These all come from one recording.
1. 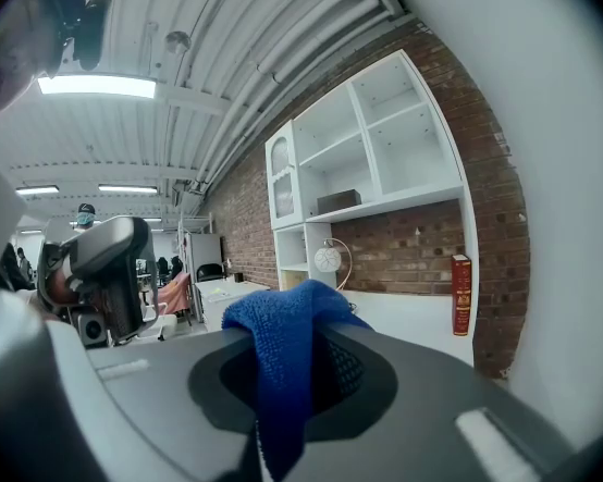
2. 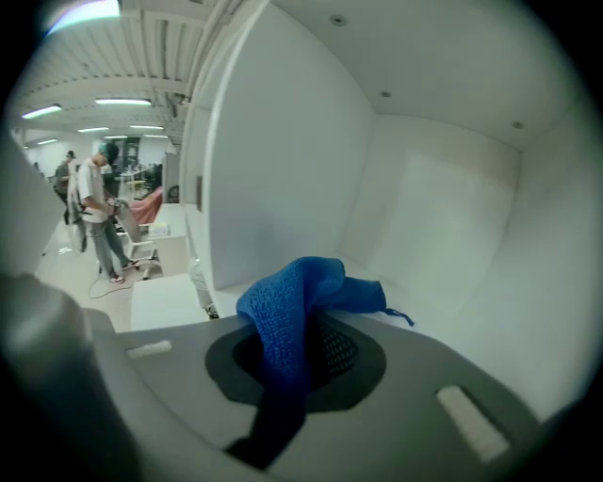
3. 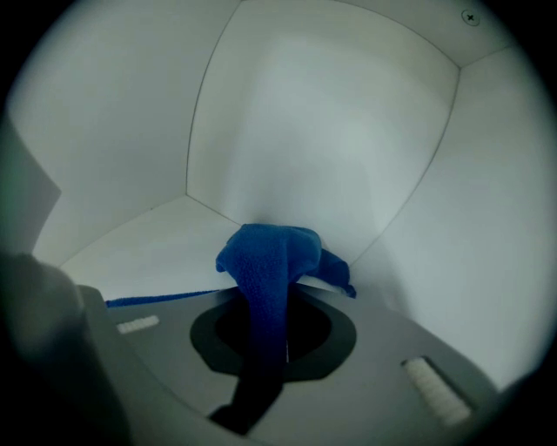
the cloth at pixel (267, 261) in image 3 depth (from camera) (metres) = 0.1
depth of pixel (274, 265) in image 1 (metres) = 1.7
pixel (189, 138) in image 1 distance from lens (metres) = 2.0
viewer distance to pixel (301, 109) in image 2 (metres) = 0.1
